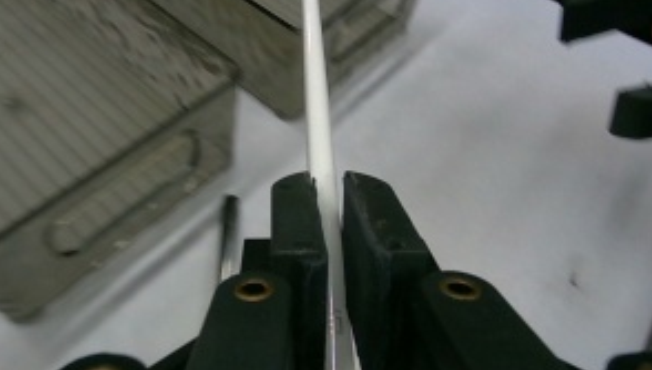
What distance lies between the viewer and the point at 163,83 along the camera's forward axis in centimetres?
30.5

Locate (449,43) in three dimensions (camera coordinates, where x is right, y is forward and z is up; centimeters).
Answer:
(9.8, 39.6, 11.5)

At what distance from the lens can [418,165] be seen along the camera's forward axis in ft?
1.06

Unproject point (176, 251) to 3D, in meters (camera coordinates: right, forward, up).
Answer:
(-0.083, 0.259, -0.037)

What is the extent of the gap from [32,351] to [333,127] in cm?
21.7

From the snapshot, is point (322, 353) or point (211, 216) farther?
point (211, 216)

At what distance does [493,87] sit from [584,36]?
12.4 cm

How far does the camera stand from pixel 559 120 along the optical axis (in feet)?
1.21

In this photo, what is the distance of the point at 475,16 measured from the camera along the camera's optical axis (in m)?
0.42

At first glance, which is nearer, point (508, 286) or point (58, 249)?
point (58, 249)

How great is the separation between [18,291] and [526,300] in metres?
0.26

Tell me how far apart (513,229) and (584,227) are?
0.05 meters

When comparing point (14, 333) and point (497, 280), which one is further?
point (497, 280)

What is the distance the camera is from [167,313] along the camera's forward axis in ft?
0.79

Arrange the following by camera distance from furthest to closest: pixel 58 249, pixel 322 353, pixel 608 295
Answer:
pixel 608 295, pixel 58 249, pixel 322 353

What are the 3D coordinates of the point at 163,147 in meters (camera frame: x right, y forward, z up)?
(-0.076, 0.218, 0.018)

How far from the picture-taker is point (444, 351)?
0.203ft

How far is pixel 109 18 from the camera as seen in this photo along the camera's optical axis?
0.30 meters

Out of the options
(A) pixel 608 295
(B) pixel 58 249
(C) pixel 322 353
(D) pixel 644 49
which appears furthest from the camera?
(D) pixel 644 49

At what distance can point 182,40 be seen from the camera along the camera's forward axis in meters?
0.26

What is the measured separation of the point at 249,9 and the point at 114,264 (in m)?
0.16

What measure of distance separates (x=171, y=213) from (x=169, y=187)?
26 millimetres

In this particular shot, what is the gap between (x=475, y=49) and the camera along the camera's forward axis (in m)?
0.40
